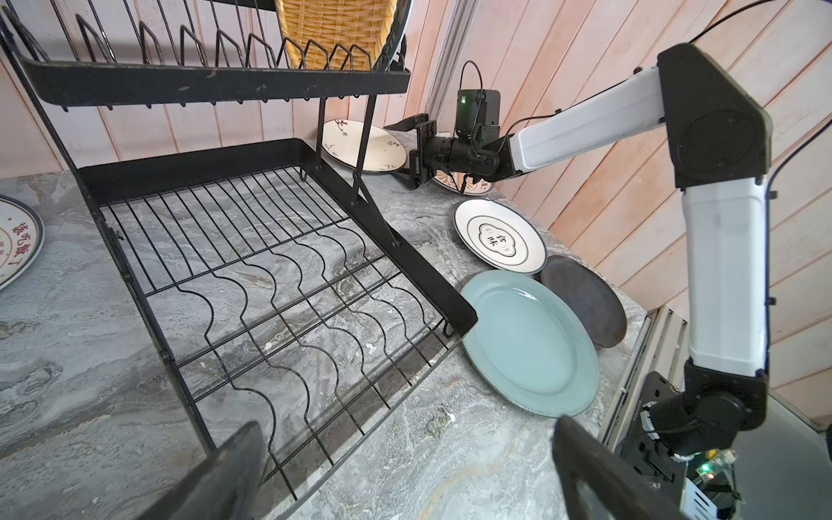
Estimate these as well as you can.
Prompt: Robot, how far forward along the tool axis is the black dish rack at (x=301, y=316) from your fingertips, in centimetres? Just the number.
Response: 24.3

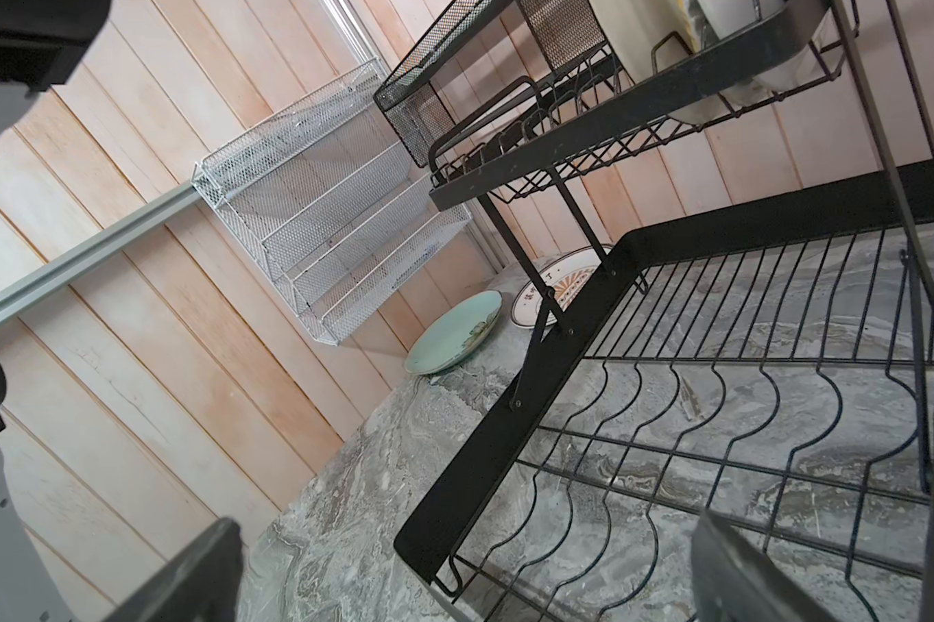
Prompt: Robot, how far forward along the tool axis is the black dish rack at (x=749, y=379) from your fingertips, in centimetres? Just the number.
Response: 22.8

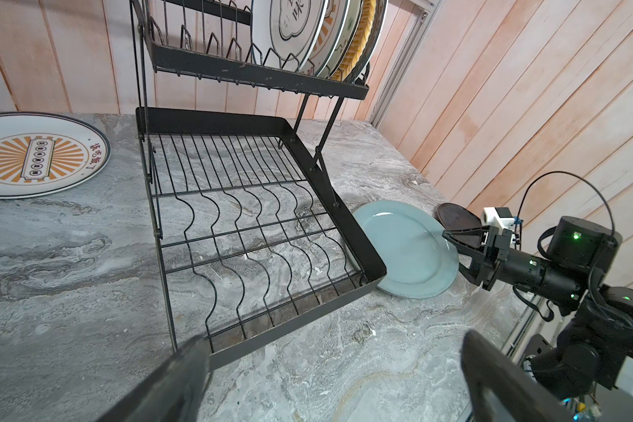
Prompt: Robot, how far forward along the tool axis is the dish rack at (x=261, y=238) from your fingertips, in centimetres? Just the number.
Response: 29.8

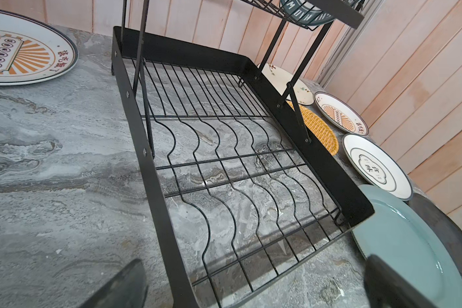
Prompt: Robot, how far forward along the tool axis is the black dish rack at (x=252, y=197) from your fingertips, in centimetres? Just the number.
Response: 20.0

